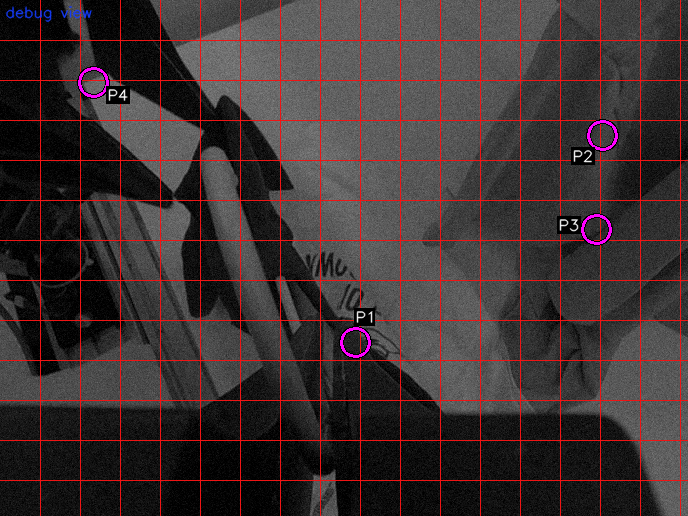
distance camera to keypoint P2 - 11.8 in
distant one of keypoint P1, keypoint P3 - Keypoint P3
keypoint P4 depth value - 27.5 in
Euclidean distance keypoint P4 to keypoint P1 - 29.2 in
